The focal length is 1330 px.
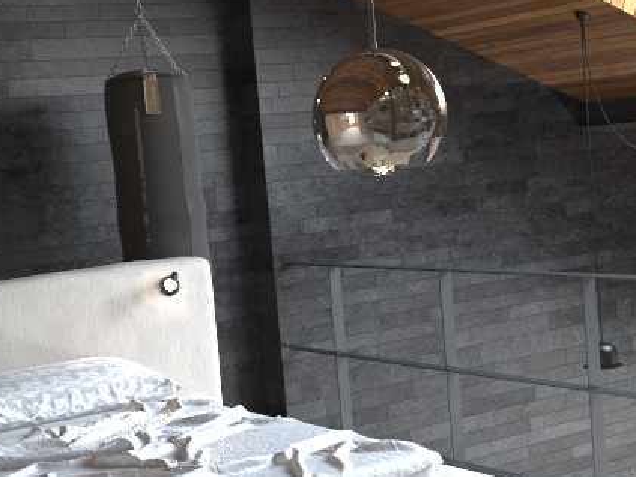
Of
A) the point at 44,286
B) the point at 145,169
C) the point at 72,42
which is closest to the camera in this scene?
the point at 44,286

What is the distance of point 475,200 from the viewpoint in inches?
322

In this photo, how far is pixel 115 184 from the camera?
7.05 meters

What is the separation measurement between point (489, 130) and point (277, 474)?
4882 mm

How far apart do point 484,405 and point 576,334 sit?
87 centimetres

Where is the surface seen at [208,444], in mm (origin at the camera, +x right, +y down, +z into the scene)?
(-344, 646, 4151)

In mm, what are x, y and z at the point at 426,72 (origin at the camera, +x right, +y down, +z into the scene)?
(114, -174, 1424)

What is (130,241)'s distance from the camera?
6343 millimetres

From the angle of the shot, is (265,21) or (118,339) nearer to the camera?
(118,339)

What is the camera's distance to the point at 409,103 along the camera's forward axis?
4.57 feet

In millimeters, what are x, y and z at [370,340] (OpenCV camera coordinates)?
(306, 597, 7752)

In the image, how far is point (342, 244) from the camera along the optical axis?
7.64 meters

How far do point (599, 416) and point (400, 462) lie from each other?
80.5 inches

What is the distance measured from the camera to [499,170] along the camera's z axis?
8289 mm

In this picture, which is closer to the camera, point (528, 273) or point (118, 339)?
point (118, 339)

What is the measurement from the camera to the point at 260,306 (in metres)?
7.54

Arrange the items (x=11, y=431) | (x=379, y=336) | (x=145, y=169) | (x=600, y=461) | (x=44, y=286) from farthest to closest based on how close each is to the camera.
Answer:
(x=379, y=336) → (x=145, y=169) → (x=600, y=461) → (x=44, y=286) → (x=11, y=431)

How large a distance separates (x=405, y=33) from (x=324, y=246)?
136cm

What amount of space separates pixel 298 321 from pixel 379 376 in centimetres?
66

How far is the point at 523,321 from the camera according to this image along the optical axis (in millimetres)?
8408

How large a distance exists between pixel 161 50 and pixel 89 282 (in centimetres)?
222

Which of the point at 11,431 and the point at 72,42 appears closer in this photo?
the point at 11,431

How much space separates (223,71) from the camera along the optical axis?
744 cm
